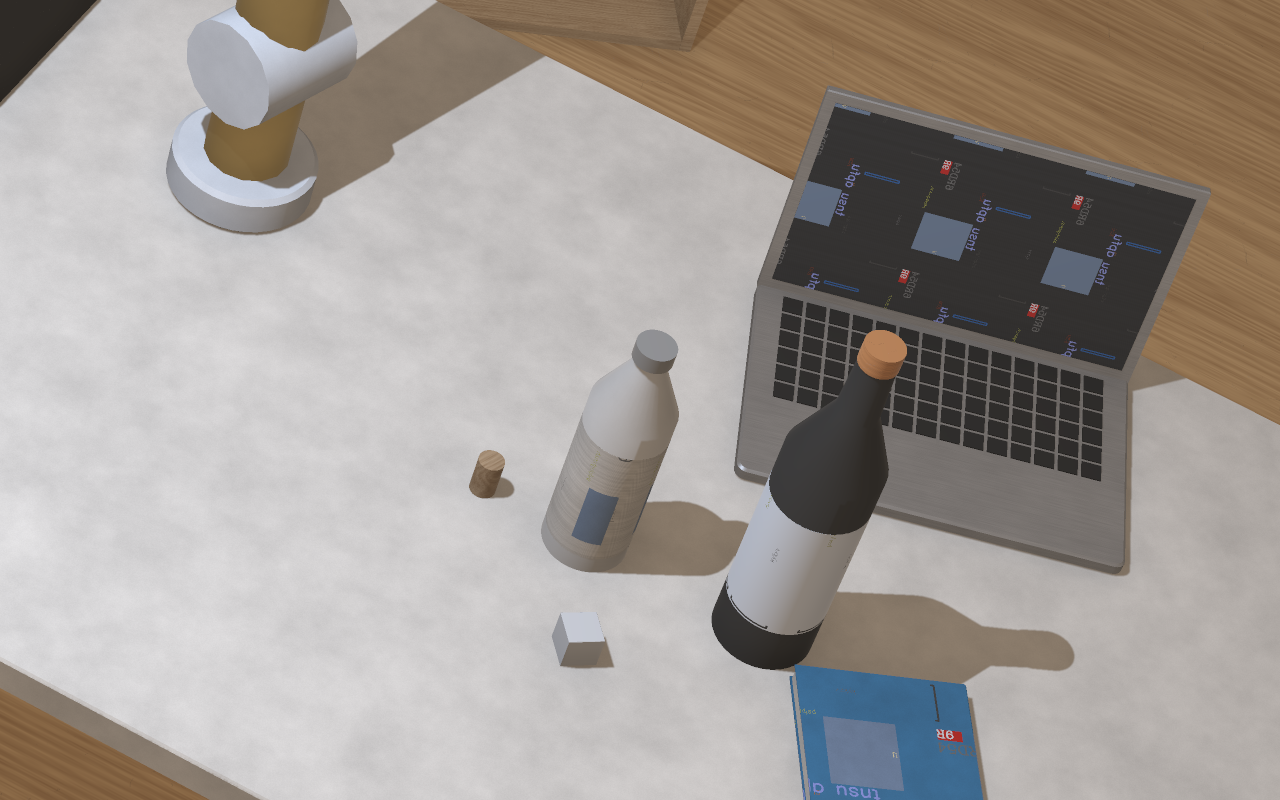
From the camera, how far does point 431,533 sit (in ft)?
9.295

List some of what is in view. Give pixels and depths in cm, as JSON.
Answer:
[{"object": "cube", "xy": [578, 638], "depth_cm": 276.5}]

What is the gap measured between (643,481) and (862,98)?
15.05 inches

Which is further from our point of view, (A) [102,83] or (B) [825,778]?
(A) [102,83]

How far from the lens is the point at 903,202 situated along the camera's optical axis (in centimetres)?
303.0

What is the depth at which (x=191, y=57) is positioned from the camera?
9.581ft

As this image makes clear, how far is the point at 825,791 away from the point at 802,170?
0.525 meters

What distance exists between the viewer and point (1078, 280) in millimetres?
3063

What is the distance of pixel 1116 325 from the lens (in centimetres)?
308.5

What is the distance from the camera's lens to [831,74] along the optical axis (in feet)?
15.215

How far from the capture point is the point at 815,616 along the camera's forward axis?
279.7cm

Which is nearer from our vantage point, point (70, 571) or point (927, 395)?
point (70, 571)

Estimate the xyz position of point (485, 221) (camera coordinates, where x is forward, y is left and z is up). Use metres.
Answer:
(3.069, 0.120, 0.139)

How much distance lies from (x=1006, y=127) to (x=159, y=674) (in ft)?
7.132

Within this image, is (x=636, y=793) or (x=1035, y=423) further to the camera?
(x=1035, y=423)

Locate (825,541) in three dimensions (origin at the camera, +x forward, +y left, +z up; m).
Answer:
(2.728, -0.128, -0.098)

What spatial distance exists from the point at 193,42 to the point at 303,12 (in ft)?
0.319

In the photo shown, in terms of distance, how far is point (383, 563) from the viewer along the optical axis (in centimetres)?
280.2
